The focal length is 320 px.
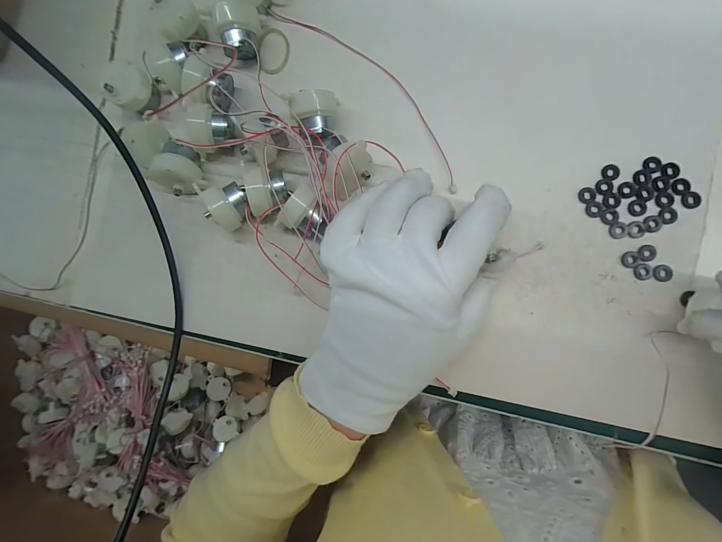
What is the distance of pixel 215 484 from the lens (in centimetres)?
23.3

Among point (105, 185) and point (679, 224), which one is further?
point (105, 185)

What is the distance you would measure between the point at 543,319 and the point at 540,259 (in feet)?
0.13

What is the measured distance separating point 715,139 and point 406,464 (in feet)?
0.94

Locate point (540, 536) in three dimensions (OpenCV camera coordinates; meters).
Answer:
(0.090, 0.133, 0.163)

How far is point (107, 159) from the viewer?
24.7 centimetres

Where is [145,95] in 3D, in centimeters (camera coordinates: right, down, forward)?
(-15.6, -12.7, 23.5)

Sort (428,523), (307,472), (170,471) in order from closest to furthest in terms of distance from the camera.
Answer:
(428,523) → (307,472) → (170,471)

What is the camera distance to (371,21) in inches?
9.26

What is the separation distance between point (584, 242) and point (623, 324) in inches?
2.27

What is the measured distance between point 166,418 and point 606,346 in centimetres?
48.8

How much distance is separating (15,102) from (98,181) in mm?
129

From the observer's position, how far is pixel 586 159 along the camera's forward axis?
21.4 cm

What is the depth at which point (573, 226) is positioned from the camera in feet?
0.70

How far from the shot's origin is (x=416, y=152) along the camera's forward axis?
0.23 meters

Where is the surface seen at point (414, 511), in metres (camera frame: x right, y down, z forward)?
(0.029, 0.130, 0.175)

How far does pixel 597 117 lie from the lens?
21.5cm

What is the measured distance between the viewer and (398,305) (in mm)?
177

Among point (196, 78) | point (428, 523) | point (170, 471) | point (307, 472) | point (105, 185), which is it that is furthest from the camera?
point (170, 471)

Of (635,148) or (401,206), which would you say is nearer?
(401,206)

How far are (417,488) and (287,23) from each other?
32.8cm

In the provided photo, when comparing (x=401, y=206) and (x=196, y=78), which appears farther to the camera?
(x=196, y=78)

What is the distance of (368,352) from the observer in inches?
7.19
